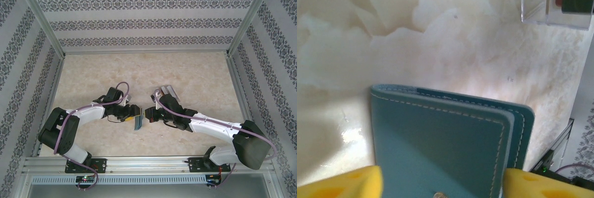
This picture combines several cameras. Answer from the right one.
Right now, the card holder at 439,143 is 0.017 meters from the gripper tips.
